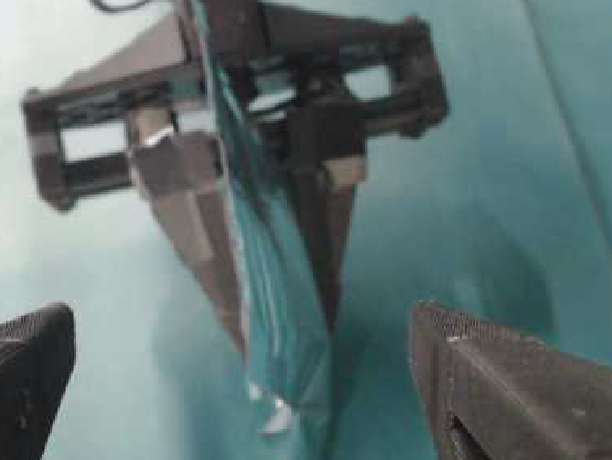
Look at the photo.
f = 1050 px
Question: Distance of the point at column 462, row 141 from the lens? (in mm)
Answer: That's 472 mm.

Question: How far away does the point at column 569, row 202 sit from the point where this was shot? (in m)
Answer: Looks like 0.454 m.

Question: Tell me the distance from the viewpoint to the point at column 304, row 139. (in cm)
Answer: Looks like 36.2 cm.

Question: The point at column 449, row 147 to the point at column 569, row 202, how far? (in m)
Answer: Straight line: 0.057 m.

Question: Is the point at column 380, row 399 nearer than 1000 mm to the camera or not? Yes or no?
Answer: Yes.

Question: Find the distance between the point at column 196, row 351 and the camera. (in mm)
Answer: Somewhere near 426 mm.

